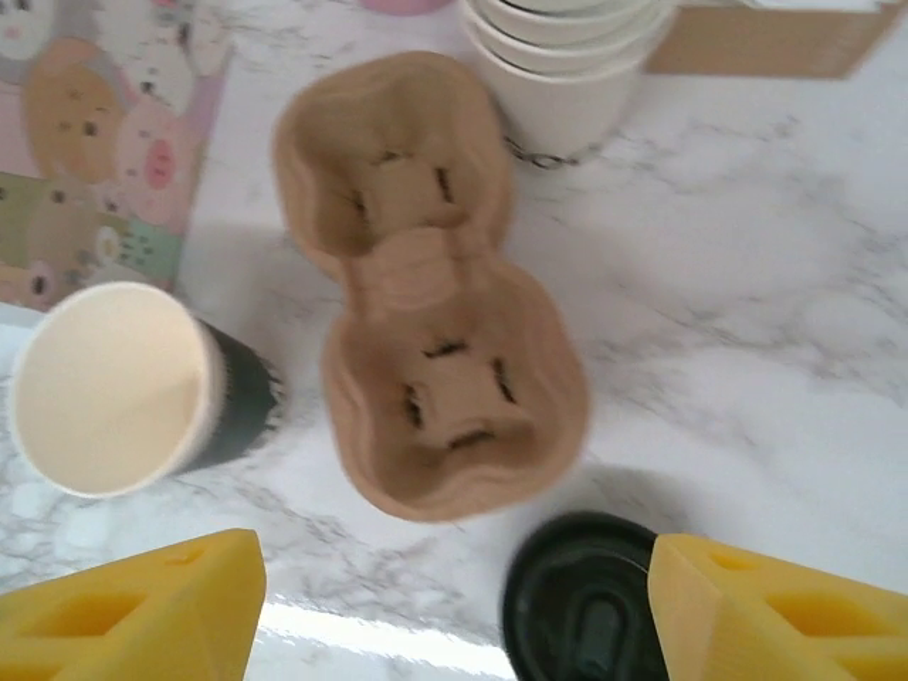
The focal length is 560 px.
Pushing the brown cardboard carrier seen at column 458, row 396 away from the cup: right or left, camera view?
right
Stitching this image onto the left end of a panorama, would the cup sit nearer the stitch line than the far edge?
no
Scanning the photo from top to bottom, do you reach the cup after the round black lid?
no
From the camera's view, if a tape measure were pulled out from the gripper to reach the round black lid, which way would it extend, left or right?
right
